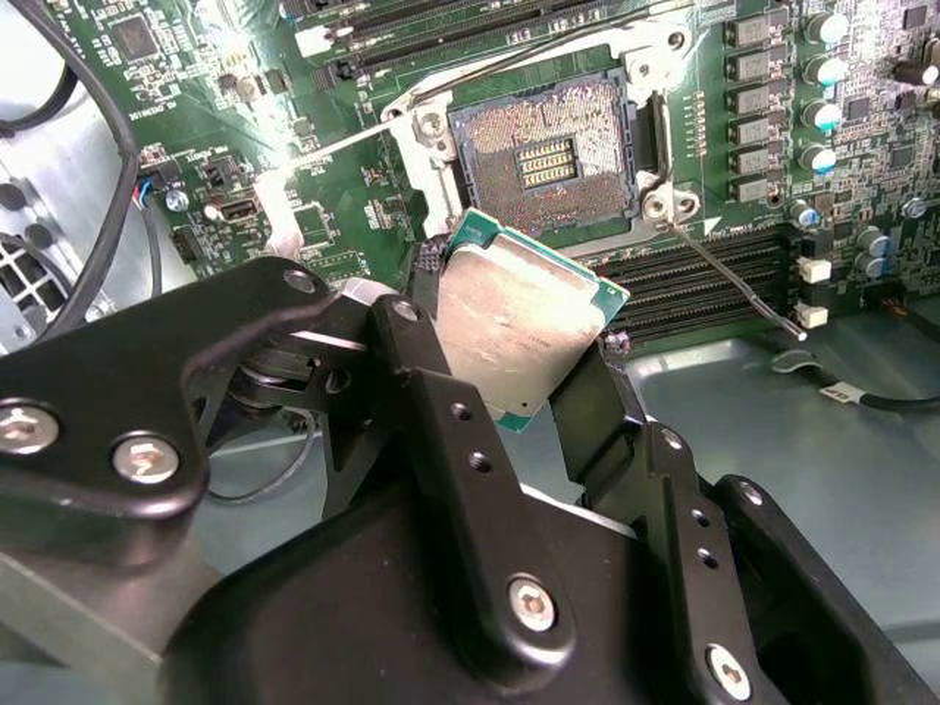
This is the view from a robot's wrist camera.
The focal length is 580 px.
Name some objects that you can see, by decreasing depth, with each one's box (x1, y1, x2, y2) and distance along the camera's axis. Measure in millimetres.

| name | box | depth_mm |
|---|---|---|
| black cable | [207, 410, 319, 507] | 239 |
| black cable | [752, 335, 940, 413] | 222 |
| black cable | [141, 206, 163, 298] | 218 |
| black cable | [883, 301, 940, 344] | 208 |
| green motherboard | [48, 0, 940, 345] | 199 |
| black cable | [0, 65, 78, 138] | 194 |
| black cable | [10, 0, 138, 339] | 173 |

